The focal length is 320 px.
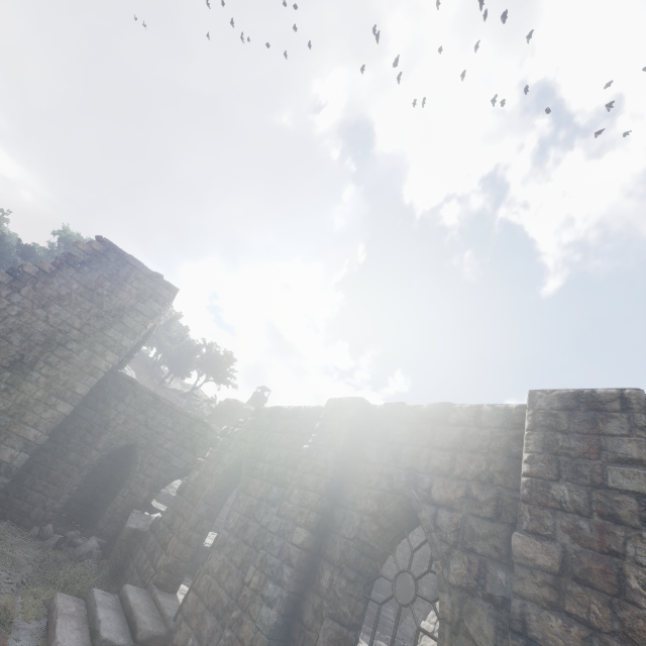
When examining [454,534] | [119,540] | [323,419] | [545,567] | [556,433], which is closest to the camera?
[545,567]

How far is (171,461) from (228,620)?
9.82 m

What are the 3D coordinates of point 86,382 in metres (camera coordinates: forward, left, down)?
(13.35, 9.78, 2.44)

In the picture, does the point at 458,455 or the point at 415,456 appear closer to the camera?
the point at 458,455

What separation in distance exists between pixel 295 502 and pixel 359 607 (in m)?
2.24

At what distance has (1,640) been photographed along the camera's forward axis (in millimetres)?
6348

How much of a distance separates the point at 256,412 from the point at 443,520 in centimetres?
832

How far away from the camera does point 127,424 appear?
1465 cm

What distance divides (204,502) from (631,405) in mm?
11238

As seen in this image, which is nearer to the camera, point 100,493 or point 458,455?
point 458,455

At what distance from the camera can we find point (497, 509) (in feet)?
15.1

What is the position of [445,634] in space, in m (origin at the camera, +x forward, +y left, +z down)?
(4.11, -1.56, 3.96)

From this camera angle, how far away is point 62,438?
43.8 feet

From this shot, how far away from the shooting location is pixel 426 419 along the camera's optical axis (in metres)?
6.47

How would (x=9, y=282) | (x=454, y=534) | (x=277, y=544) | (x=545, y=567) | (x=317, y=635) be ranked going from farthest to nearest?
(x=9, y=282) > (x=277, y=544) > (x=317, y=635) > (x=454, y=534) > (x=545, y=567)

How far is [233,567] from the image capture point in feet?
25.1

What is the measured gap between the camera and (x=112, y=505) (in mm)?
13672

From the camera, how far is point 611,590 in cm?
317

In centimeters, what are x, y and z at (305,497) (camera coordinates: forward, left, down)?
(697, 38, 376)

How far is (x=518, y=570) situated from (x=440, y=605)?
133cm

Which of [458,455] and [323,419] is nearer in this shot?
[458,455]

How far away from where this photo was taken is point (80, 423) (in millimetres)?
13781

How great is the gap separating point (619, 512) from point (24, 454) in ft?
54.5
